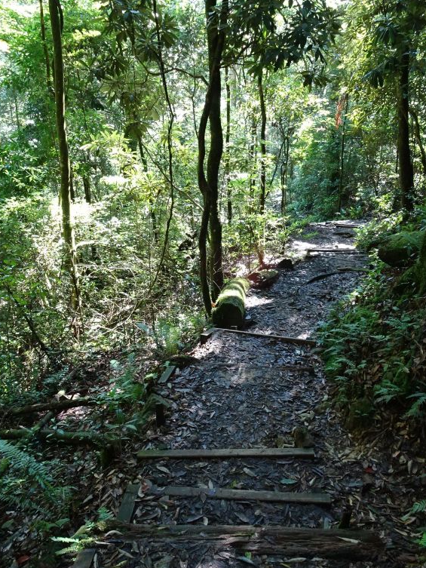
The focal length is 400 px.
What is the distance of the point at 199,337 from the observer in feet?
20.9

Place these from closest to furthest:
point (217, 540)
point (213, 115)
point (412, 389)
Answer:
point (217, 540) < point (412, 389) < point (213, 115)

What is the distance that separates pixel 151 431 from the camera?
13.2 feet

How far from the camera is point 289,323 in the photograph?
23.3ft

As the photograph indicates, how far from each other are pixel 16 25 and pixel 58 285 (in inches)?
330

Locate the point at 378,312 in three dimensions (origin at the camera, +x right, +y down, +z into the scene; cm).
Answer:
(212, 36, 498)

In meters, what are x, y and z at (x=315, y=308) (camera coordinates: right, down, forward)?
(2.01, 0.48, 7.67)

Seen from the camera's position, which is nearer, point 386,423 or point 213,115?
point 386,423

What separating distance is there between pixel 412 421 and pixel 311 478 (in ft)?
3.29

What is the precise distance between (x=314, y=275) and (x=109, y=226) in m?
5.05

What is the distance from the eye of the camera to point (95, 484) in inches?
137

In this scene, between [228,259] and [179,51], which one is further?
[228,259]

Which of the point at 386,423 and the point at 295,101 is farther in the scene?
the point at 295,101

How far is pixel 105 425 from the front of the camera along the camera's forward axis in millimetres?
4239

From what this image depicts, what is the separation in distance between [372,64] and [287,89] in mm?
4653

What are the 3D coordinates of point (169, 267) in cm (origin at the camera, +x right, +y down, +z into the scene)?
(-99, -39, 910)

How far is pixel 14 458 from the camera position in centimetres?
332

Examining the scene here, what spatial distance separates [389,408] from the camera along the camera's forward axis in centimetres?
370

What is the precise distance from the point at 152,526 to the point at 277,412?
1.85 metres

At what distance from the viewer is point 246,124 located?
13.1 meters

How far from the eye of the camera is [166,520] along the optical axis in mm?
2985

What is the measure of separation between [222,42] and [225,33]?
185 mm

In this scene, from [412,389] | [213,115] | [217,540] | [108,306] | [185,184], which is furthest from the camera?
[185,184]
